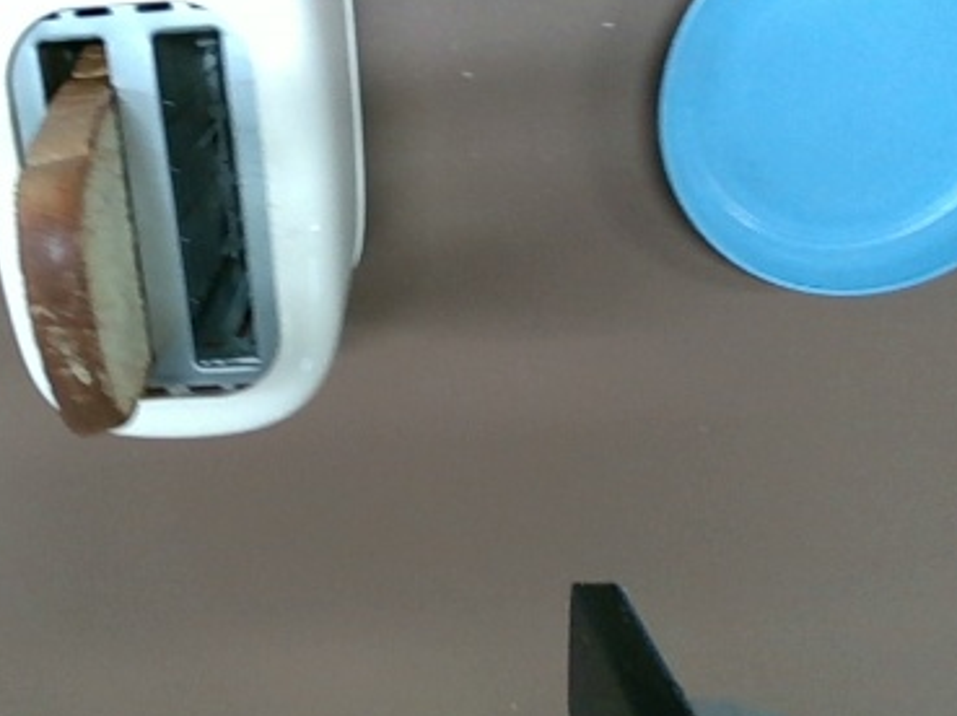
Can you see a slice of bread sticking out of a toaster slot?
Yes, a slice of bread is sticking out of the left slot.
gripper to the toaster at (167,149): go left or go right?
Left, I think.
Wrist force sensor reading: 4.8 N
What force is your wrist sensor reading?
4.8 N
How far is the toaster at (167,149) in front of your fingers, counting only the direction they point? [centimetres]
Roughly 21.0 centimeters ahead of the tips.
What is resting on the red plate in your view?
The plate is blue, not red, and nothing can be seen on the part of it in view.
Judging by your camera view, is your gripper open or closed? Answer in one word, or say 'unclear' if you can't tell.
Unclear
